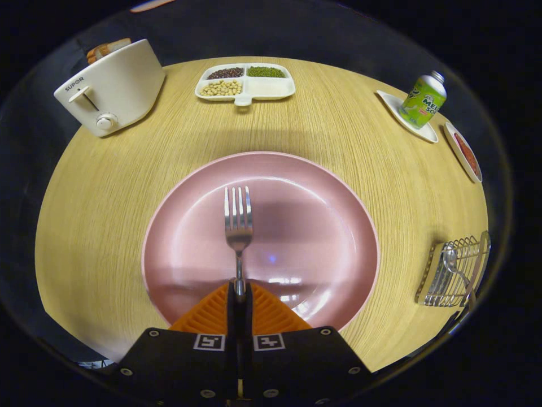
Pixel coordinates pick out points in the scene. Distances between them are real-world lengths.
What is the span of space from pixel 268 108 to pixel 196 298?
0.942 ft

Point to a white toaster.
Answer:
[114, 87]

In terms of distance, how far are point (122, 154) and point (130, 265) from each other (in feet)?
0.602

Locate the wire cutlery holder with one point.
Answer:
(453, 274)

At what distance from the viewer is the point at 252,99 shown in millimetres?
245

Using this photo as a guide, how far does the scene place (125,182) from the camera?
7.17 inches

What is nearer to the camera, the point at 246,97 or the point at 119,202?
the point at 119,202

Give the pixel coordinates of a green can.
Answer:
(422, 100)

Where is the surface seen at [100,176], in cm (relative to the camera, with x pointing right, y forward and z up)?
(-24.6, 18.2, 5.0)

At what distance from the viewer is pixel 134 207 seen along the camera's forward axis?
0.172 meters

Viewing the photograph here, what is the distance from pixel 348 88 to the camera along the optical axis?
0.283 m

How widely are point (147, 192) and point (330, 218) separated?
20.2 cm

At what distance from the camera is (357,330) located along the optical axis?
14.1 cm

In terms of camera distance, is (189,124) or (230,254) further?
(189,124)

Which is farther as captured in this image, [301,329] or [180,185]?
[180,185]

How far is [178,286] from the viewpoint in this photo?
0.137 m

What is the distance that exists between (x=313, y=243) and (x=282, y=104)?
229 mm

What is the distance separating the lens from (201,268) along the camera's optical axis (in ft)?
0.489

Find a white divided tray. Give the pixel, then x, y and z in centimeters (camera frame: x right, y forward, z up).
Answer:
[270, 89], at (0.7, 23.8, 20.4)

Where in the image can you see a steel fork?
(237, 217)

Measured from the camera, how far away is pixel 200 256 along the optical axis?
0.153m

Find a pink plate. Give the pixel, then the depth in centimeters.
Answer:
[326,186], 17.2 centimeters

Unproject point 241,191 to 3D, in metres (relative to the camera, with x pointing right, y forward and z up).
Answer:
(-0.028, 0.174, 0.013)
